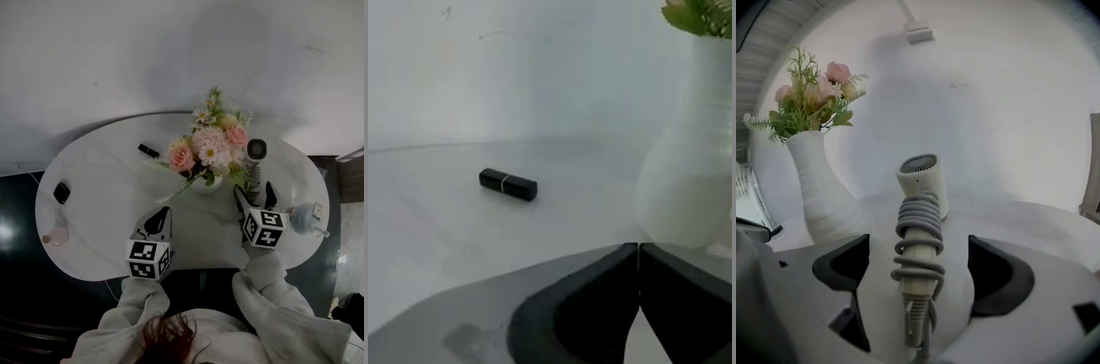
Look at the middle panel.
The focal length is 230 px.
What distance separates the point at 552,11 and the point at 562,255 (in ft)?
1.11

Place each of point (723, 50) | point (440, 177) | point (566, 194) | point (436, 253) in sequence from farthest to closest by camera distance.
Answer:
point (440, 177), point (566, 194), point (436, 253), point (723, 50)

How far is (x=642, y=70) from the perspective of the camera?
1.163 feet

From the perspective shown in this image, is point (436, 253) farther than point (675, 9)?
Yes

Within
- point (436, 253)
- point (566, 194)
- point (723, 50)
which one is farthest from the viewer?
point (566, 194)

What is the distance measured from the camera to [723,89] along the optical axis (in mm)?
124

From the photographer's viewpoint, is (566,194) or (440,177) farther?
(440,177)

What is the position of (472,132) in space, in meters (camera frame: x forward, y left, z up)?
(0.401, 0.137, 0.081)

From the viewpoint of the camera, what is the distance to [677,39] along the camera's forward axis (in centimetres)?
31.9

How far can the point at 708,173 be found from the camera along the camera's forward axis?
154mm

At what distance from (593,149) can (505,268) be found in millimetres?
250

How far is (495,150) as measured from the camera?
38.3cm

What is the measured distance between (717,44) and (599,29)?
0.26 meters

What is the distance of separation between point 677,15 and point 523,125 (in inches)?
12.56

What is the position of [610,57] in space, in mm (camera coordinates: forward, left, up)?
(341, -93, 213)

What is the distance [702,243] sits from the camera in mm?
193

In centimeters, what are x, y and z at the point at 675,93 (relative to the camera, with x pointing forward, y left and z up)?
(38.1, -24.6, 17.6)

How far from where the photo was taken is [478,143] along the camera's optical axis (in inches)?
15.93

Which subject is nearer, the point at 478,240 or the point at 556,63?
the point at 478,240

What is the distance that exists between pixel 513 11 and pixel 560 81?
5.32 inches

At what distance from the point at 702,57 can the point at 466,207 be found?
0.925ft

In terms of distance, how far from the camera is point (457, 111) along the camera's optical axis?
380 mm

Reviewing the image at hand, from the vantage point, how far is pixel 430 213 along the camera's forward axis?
0.874 ft
